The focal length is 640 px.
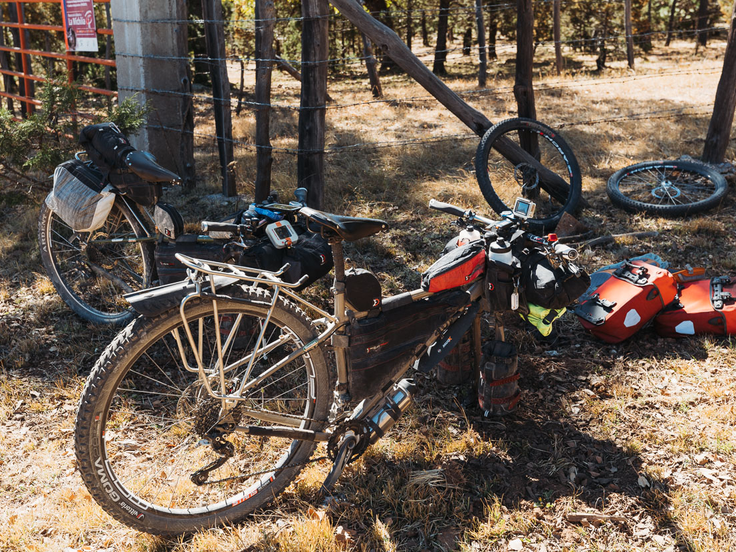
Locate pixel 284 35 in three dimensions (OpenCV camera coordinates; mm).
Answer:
(-2879, -8273, 21995)

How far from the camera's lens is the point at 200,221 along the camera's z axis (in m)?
6.39

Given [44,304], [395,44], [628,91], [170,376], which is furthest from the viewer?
[628,91]

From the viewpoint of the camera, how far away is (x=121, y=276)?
477cm

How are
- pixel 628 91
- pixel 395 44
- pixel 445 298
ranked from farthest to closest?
1. pixel 628 91
2. pixel 395 44
3. pixel 445 298

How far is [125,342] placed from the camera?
2.44m

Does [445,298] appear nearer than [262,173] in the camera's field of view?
Yes

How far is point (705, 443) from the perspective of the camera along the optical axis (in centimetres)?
333

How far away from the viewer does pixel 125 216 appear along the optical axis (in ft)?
14.4

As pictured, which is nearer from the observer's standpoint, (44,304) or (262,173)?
(44,304)

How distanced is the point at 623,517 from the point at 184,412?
2.09 meters

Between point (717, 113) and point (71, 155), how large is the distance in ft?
22.4

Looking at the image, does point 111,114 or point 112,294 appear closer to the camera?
point 112,294

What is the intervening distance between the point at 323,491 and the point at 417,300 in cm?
103

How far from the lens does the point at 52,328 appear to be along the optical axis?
4.68 metres

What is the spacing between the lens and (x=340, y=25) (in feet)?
73.3

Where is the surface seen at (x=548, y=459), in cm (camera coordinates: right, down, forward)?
(95, 96, 331)

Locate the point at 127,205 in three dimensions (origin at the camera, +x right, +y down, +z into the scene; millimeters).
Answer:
(-1606, -468, 4292)

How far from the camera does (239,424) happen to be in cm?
282

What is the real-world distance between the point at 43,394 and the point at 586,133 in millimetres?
8151

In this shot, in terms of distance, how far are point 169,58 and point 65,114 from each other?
139cm

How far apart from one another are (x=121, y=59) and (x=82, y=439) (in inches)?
232

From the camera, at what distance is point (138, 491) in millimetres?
2980
